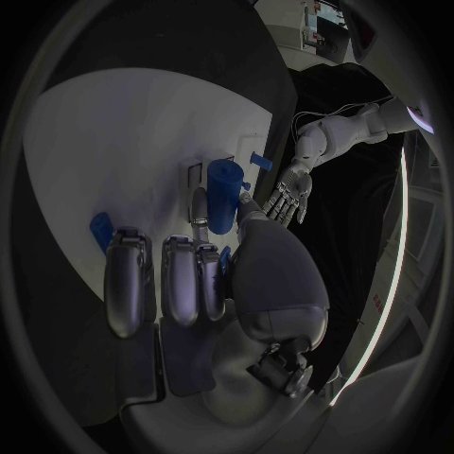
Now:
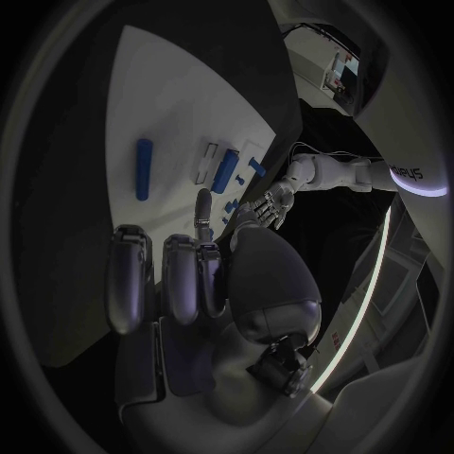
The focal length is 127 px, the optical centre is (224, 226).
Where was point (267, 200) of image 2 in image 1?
[282, 193]
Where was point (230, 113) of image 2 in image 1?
[206, 114]
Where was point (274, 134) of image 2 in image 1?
[270, 115]
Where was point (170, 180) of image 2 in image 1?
[155, 234]
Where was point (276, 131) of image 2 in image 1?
[272, 111]
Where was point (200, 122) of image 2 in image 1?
[168, 147]
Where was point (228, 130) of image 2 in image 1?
[212, 137]
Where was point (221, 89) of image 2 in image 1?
[182, 89]
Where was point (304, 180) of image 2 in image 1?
[317, 153]
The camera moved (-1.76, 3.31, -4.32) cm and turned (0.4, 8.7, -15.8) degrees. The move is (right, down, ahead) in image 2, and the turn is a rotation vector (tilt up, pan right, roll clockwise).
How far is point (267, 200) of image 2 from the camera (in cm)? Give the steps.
Match in image 1: (282, 193)
Lens distortion: too large to triangulate
Depth by eye ≈ 42.6 cm
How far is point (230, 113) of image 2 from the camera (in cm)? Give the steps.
Match in image 1: (206, 114)
Lens distortion: too large to triangulate
Depth by eye ≈ 15.5 cm
